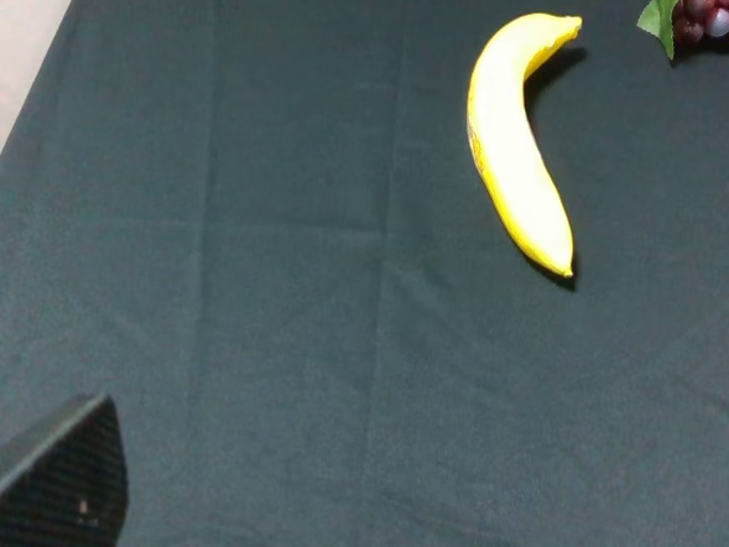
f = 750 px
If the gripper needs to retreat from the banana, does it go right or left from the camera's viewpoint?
Left
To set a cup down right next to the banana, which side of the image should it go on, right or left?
Right
